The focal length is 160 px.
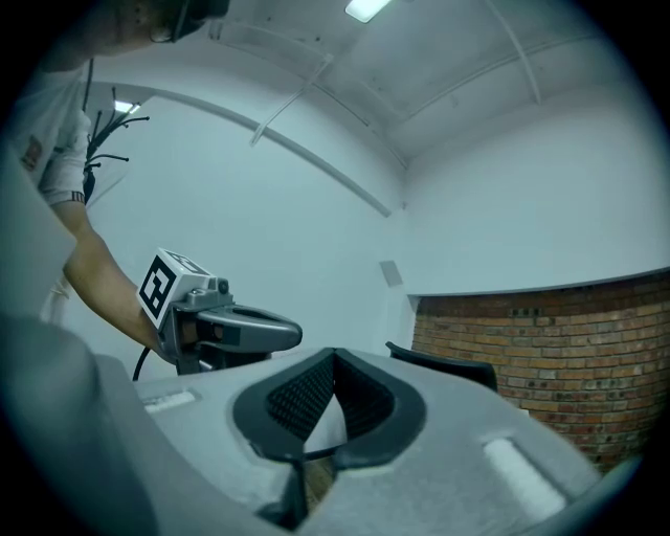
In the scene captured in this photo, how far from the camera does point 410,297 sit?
123.2 centimetres

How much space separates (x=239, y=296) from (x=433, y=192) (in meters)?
1.833

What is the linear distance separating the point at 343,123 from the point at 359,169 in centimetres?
58.7

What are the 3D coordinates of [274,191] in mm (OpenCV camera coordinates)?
(-394, -486, 909)

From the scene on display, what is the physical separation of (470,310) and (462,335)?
187 mm

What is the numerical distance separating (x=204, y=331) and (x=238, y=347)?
39 mm

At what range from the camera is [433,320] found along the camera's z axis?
1089 millimetres

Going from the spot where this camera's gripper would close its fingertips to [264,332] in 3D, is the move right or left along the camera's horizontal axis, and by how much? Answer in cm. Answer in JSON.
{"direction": "left", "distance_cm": 6.1}

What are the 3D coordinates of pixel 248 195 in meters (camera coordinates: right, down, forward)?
(-0.525, -0.431, 0.823)

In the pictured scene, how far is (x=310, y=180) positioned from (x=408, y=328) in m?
1.370

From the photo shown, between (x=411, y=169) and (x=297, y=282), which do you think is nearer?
(x=297, y=282)

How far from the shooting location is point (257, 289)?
799mm

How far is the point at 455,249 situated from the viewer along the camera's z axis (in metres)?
1.055

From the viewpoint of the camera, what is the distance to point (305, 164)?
1038mm

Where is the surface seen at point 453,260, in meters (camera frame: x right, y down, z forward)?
(0.886, -0.057, 1.043)

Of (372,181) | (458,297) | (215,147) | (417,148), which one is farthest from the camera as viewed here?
(417,148)

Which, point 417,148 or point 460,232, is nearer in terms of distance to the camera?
point 460,232

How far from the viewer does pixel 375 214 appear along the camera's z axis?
1.360 metres

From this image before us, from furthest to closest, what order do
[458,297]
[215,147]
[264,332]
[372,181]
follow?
[372,181], [458,297], [215,147], [264,332]

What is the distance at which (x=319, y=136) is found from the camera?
1077 millimetres

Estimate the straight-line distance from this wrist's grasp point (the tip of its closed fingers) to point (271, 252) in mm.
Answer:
853

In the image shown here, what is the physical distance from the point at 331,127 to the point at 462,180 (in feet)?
4.279

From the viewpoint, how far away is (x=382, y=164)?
1477 millimetres

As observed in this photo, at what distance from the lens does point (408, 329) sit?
117.7 centimetres

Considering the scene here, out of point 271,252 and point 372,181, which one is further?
point 372,181

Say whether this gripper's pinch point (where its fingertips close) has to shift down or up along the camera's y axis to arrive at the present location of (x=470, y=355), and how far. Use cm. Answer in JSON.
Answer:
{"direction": "down", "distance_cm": 53.6}

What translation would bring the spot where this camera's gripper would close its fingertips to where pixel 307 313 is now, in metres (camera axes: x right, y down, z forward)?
(-0.173, 0.226, 0.824)
